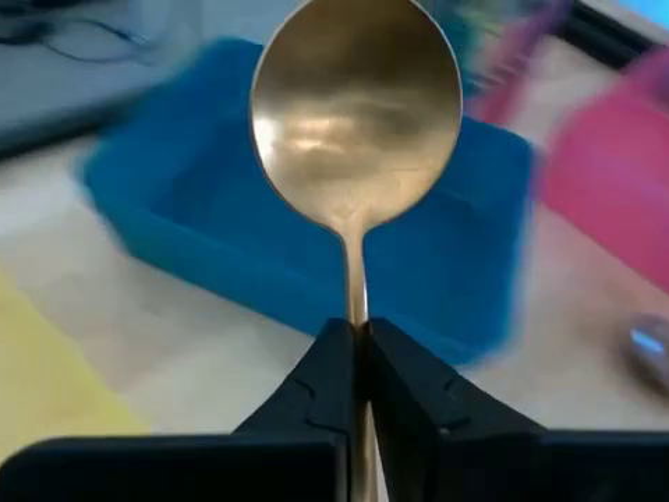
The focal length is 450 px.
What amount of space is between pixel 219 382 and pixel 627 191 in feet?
1.04

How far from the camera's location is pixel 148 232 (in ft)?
0.83

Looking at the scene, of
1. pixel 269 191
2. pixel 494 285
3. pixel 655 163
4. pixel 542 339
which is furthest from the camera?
pixel 655 163

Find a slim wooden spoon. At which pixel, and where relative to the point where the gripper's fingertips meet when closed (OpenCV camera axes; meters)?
(354, 119), offset (0.001, -0.054, 0.007)

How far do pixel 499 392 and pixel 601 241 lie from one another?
17.4 cm

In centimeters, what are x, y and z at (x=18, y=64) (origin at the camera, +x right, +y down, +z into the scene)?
(-29.7, -17.5, 40.6)

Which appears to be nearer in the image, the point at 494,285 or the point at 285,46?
the point at 285,46

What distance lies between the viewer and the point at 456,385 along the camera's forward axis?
2.81 inches

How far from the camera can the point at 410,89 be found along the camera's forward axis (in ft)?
0.39

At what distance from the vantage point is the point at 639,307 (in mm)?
351

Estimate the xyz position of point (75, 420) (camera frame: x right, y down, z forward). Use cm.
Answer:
(-13.8, 9.0, 23.0)

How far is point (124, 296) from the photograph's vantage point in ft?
0.91

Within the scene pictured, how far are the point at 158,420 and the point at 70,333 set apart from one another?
0.252 ft

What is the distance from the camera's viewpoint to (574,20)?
602 millimetres

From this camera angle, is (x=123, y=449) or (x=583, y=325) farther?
(x=583, y=325)

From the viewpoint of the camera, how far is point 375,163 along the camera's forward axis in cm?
11.6

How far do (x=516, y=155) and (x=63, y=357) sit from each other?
32.6 cm

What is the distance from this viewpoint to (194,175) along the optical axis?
1.150ft
